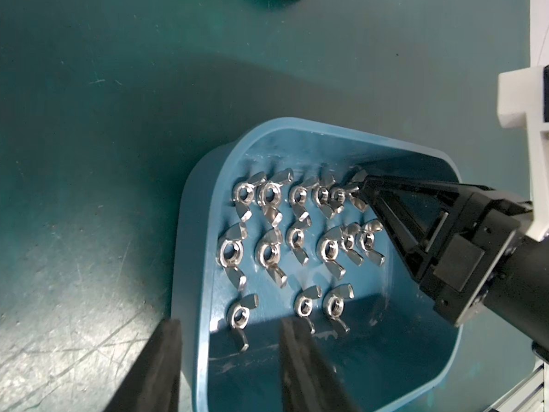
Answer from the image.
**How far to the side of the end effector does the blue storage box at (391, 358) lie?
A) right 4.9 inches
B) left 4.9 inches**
A) right 4.9 inches

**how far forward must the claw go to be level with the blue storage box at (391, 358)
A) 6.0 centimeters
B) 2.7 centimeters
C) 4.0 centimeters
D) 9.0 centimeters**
D) 9.0 centimeters

